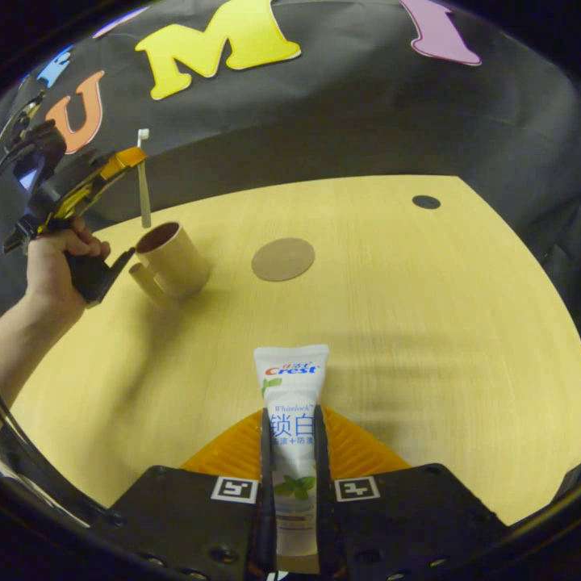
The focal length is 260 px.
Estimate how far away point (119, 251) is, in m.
0.49
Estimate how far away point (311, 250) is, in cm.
36.7
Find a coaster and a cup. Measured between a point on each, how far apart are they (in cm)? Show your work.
Coaster: at (283, 259), depth ~ 36.5 cm
Cup: at (172, 260), depth ~ 30.2 cm
Difference in the image plane ~ 14.1 cm
Depth difference = 36.5 - 30.2 = 6.3 cm
Total distance = sqrt(difference in the image plane**2 + depth difference**2) = sqrt(14.1**2 + 6.3**2) = 15.4 cm
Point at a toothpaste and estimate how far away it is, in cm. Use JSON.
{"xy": [292, 420], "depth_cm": 12.2}
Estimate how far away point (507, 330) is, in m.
0.23
